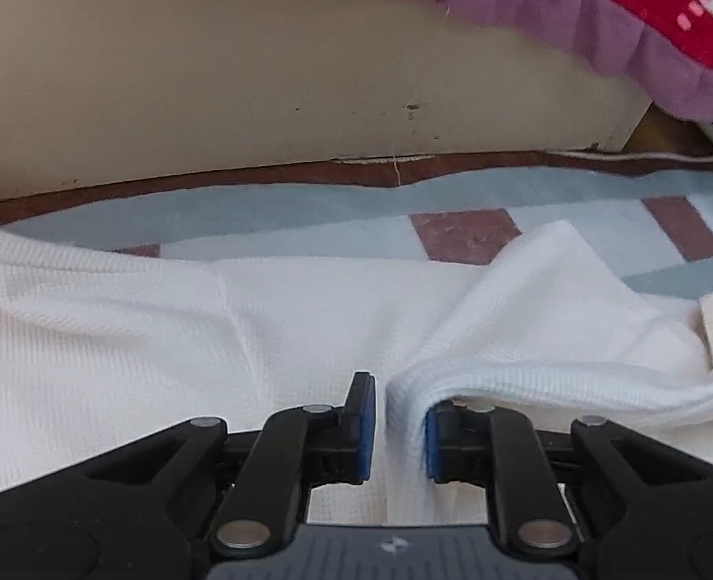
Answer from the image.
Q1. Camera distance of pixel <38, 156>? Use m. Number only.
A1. 0.232

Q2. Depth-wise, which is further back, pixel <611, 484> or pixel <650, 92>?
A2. pixel <650, 92>

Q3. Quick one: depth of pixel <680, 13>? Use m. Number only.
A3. 0.247

